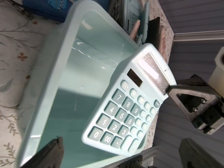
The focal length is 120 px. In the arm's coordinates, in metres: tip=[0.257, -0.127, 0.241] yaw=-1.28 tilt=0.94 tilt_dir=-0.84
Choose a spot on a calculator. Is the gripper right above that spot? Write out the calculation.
Calculator: pixel (126, 105)
Spot straight below the gripper: (27, 93)
Offset right in the image ≈ 0.065 m
Offset up in the image ≈ 0.000 m
Image right, in the arm's axes = (cos(yaw), sin(yaw)) = (cos(-1.28), sin(-1.28)) = (0.287, -0.958)
Image up, in the arm's axes = (-sin(yaw), cos(yaw)) = (0.958, 0.287)
Move = offset right · image right + offset up · image up = 0.065 · (0.287, -0.958) + 0.000 · (0.958, 0.287) = (0.019, -0.062) m
Goal = tip + move = (0.257, -0.127) + (0.019, -0.062) = (0.276, -0.189) m
Distance to move = √(0.019² + (-0.062)²) = 0.065 m
Lined up (within 0.02 m)? 0.065 ≥ 0.02, so no
